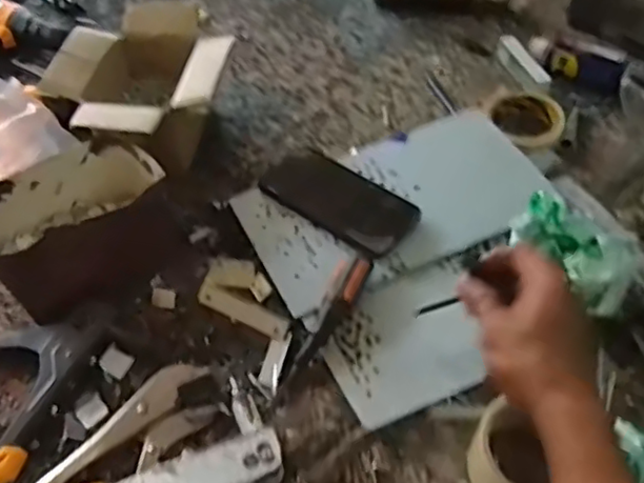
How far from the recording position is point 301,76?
885mm

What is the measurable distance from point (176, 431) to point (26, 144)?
13.20 inches

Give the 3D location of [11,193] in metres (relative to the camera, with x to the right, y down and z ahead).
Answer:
(-0.293, -0.045, 0.622)

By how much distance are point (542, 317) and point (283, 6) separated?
73.6cm

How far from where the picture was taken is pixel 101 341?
0.570 m

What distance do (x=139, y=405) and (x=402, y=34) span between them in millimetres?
649

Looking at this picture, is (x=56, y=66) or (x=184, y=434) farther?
(x=56, y=66)

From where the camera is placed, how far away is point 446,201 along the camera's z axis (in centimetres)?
69.7

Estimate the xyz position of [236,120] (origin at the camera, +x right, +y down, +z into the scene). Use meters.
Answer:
(-0.107, -0.150, 0.827)

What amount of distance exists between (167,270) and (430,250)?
0.870ft

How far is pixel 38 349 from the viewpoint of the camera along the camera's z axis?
1.838 feet

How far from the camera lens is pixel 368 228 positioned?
66.2 cm

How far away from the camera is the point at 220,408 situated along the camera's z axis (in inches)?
21.53

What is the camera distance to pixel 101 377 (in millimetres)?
570

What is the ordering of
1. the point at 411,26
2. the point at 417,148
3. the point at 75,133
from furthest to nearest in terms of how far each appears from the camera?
the point at 411,26, the point at 417,148, the point at 75,133

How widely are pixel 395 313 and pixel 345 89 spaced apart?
0.367 meters

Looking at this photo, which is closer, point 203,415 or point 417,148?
point 203,415

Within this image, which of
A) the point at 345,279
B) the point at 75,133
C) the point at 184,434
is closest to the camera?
the point at 184,434

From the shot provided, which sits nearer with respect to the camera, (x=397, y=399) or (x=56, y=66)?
(x=397, y=399)

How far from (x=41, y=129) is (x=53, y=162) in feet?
0.182

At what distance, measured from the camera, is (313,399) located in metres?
0.548

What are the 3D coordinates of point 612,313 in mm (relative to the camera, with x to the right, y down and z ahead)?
(259, 64, 580)

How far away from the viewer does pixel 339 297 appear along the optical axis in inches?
23.31
